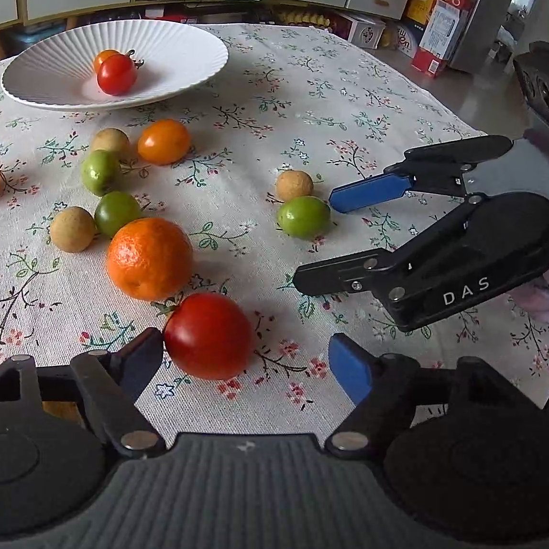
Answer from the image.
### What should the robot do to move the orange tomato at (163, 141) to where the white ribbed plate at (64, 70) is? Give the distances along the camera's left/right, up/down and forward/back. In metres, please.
Left: 0.122 metres, then up: 0.104 metres, then forward: 0.055 metres

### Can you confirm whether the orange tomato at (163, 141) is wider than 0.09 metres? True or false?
False

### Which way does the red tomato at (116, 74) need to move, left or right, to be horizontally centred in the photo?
Right

